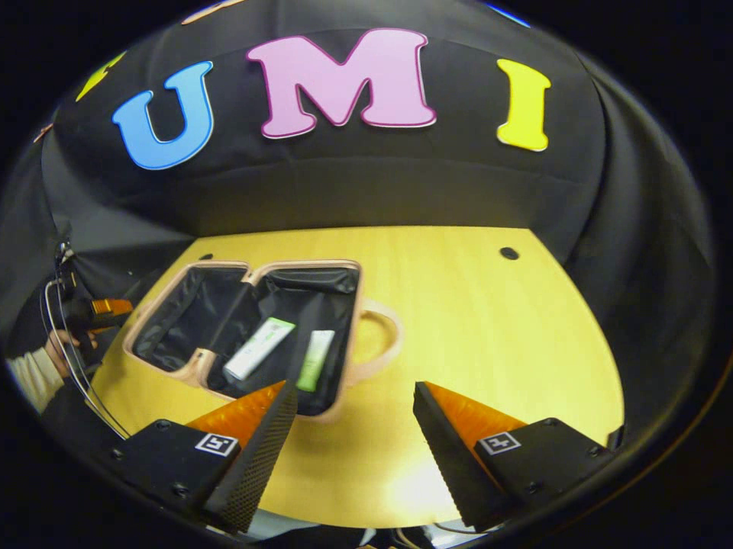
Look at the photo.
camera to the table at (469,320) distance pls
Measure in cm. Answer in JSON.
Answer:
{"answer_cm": 41.7}
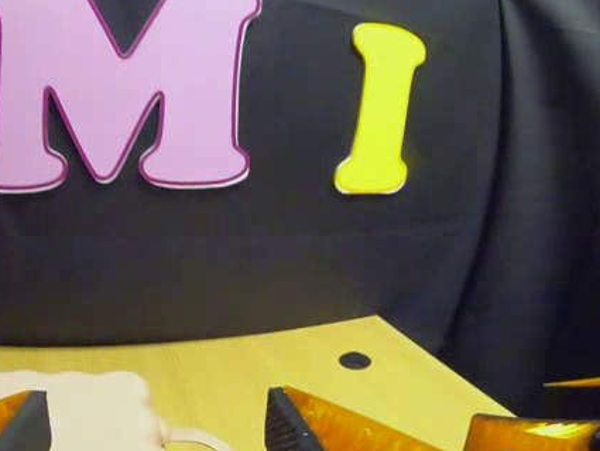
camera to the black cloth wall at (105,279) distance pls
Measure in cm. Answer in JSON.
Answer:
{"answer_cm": 58.8}
